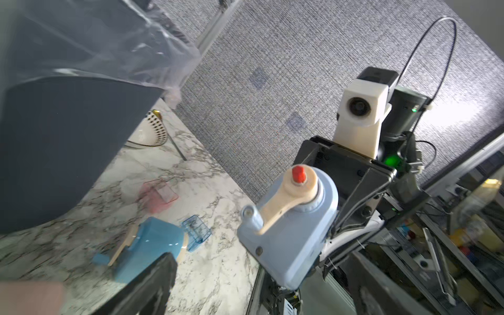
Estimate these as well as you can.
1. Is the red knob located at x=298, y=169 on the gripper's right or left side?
Right
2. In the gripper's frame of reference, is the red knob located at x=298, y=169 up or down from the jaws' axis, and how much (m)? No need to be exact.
Up: 0.03 m
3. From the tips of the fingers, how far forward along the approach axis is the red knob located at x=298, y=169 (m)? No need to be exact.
0.04 m
